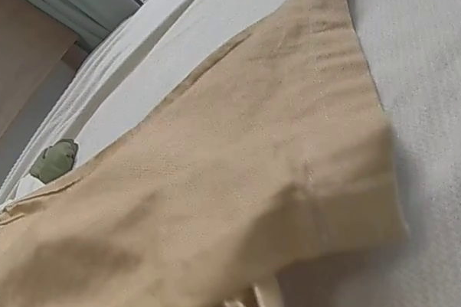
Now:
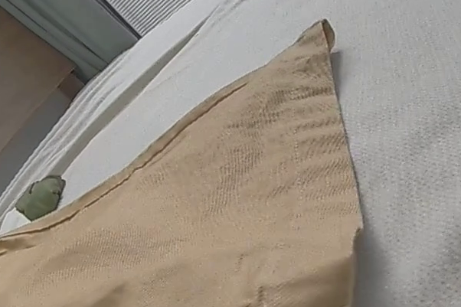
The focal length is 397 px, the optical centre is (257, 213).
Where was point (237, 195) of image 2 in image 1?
[265, 119]
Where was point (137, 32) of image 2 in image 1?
out of view
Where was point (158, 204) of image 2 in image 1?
[184, 134]
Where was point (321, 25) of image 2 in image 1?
out of view
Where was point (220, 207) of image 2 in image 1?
[248, 131]
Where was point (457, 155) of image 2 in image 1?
out of view
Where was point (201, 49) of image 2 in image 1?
[209, 4]
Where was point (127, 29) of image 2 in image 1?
out of view
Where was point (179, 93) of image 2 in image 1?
[190, 46]
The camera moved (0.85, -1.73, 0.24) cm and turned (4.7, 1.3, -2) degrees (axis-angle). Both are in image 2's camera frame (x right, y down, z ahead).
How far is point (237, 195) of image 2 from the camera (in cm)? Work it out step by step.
Match in image 1: (265, 119)
Lens distortion: small
With the camera's turn undone = (265, 119) rotated by (-4.7, -1.3, 2) degrees = (259, 153)
Parallax in y = 153 - 195 = -42 px
Pixels from centre = 153 - 213 = -60 px
Depth = (focal length × move down - pixels from centre × move ahead) / parallax = (397 × (-1.73) - (-60) × 0.24) / (-42) = (-686.81 - (-14.4)) / (-42) = -672.41 / (-42) = 16.0 cm
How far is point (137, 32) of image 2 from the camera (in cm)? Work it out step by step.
Match in image 1: out of view, so can't triangulate
Estimated depth ≈ 128.5 cm
